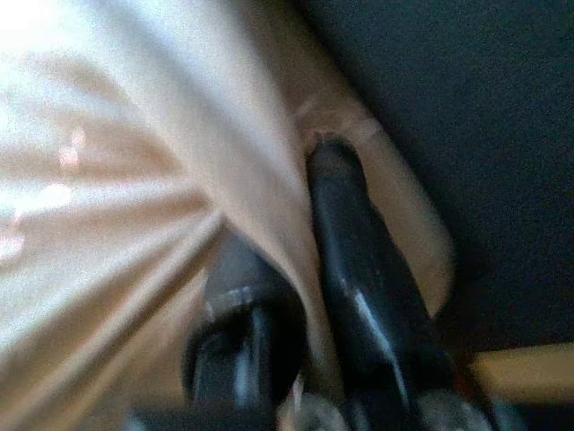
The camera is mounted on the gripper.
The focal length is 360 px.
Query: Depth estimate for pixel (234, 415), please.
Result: 2.3 inches.
